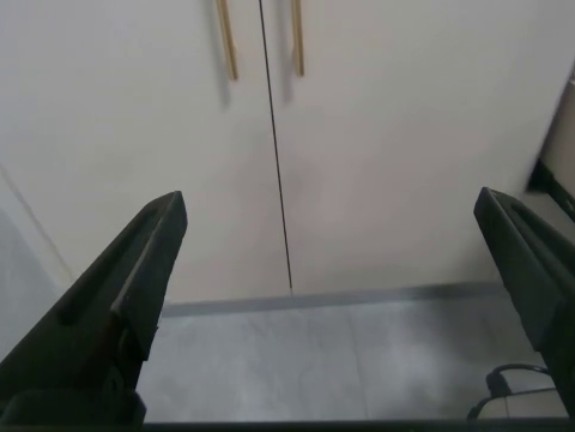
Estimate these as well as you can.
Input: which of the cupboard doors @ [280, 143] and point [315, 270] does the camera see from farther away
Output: point [315, 270]
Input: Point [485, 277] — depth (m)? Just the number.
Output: 0.782
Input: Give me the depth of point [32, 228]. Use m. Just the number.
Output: 0.705
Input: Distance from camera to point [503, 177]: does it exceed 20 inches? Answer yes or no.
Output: Yes
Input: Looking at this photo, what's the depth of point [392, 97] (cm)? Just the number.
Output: 55.1
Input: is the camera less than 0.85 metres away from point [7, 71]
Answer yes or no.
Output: Yes
